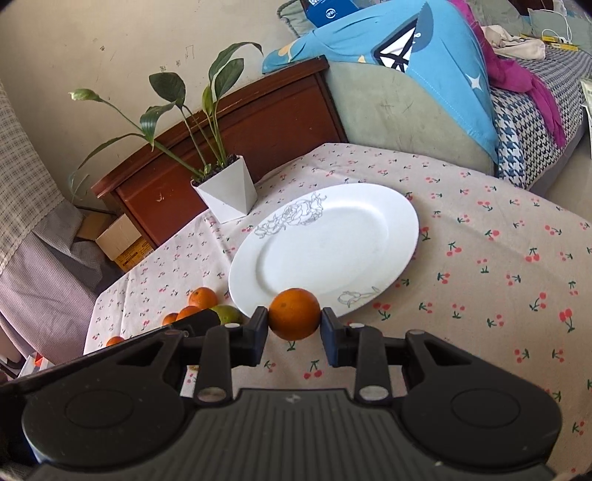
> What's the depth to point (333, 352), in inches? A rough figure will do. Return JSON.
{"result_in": 4}
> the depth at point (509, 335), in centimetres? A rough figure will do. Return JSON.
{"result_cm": 14}
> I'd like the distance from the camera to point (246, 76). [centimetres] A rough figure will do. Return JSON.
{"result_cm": 74}
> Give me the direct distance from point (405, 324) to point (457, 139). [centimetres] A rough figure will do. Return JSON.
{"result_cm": 27}
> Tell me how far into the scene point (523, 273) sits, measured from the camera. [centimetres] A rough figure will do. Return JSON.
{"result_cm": 16}
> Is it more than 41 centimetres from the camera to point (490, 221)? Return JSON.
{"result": false}
